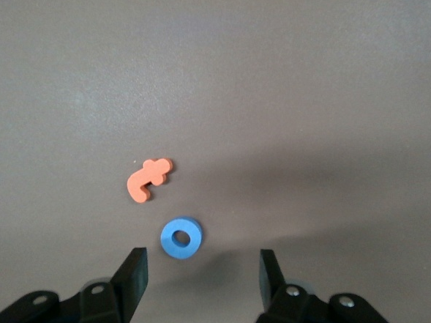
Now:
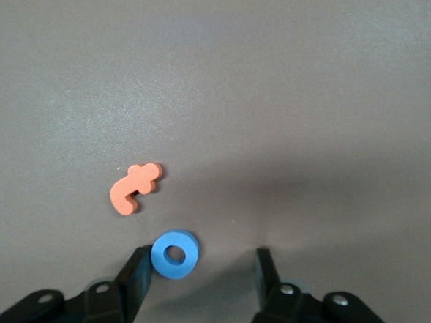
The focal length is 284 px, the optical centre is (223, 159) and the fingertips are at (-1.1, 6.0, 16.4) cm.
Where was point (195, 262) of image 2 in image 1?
[199, 244]
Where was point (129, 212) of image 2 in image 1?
[143, 200]
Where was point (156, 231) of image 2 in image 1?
[166, 217]
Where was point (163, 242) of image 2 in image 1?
[171, 227]
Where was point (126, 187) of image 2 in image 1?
[141, 178]
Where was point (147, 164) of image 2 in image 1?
[160, 159]
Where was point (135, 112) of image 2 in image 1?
[150, 112]
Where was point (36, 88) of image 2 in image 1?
[64, 89]
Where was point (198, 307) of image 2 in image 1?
[201, 283]
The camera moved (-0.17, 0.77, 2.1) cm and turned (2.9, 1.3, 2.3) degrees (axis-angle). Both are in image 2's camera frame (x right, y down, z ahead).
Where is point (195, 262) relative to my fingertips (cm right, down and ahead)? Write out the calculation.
In image 1: (199, 244)
Lens distortion: small
Without the rotation = (199, 244) rotated by (-2.9, -1.3, -2.3) degrees = (196, 261)
Parallax in x = 196 − 195 = 1 px, too small to triangulate
Depth by eye ≈ 15.0 cm
Right of the camera = (x − centre x) × depth / focal length = (195 − 223) × 15.0 / 284 = -1.5 cm
Down from the camera = (y − centre y) × depth / focal length = (262 − 159) × 15.0 / 284 = 5.4 cm
Offset = (right, down, depth) − fingertips = (-1.5, 5.4, 15.0) − (-1.1, 6.0, 16.4) = (-0.4, -0.6, -1.4) cm
If I closed now, would that point be between the fingertips? yes
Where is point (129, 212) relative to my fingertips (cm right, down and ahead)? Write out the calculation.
In image 1: (143, 200)
Lens distortion: small
Without the rotation = (143, 200) rotated by (-2.9, -1.3, -2.3) degrees = (137, 218)
Parallax in x = 137 − 129 = 8 px, too small to triangulate
Depth by eye ≈ 15.0 cm
Right of the camera = (x − centre x) × depth / focal length = (129 − 223) × 15.0 / 284 = -5.0 cm
Down from the camera = (y − centre y) × depth / focal length = (212 − 159) × 15.0 / 284 = 2.8 cm
Offset = (right, down, depth) − fingertips = (-5.0, 2.8, 15.0) − (-1.1, 6.0, 16.4) = (-3.9, -3.2, -1.4) cm
If I closed now, would that point be between the fingertips? no
